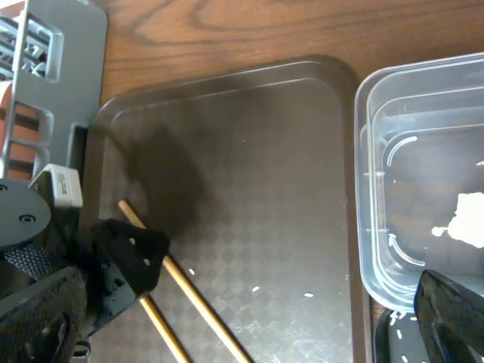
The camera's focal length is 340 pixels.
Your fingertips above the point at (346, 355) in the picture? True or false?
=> True.
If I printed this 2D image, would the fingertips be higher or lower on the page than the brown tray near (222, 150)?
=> Lower.
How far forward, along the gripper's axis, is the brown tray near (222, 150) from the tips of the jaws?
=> 24.3 centimeters forward.
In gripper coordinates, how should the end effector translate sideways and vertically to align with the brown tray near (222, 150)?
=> 2.5 centimeters left, then 4.4 centimeters down.
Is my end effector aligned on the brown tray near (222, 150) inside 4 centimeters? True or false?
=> false
